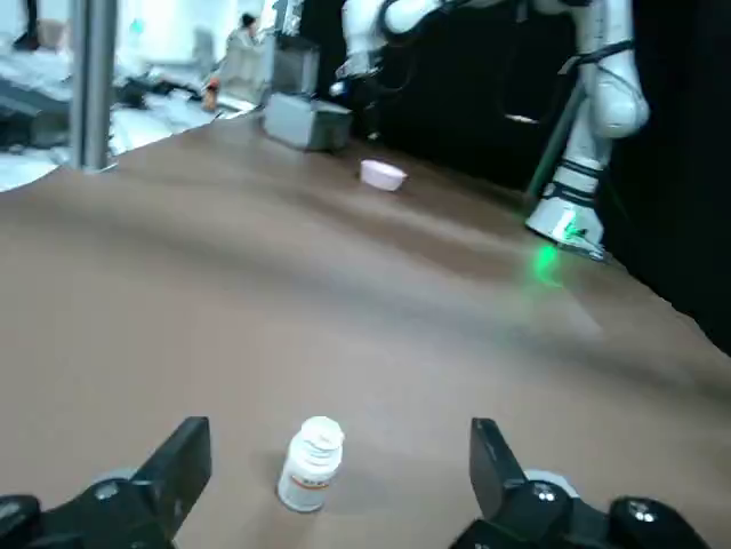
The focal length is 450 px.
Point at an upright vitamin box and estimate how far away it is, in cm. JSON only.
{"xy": [312, 463], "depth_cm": 26.7}
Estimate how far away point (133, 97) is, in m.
1.169
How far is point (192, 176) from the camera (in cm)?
79.4
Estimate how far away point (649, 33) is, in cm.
105.6
